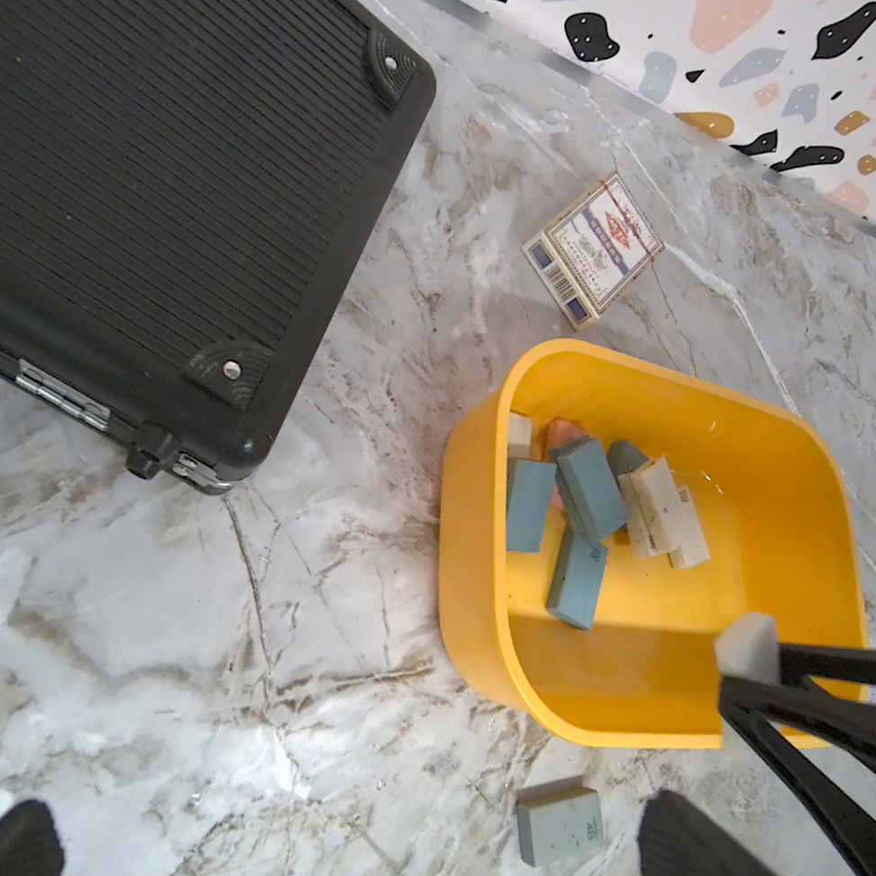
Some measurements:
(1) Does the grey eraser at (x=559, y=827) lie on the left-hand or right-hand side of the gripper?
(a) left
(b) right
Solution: (b) right
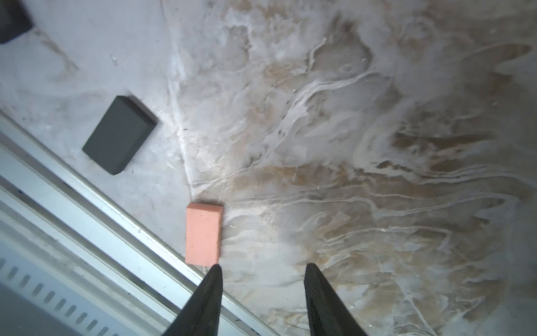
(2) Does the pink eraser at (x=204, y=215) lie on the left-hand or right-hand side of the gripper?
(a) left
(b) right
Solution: (a) left
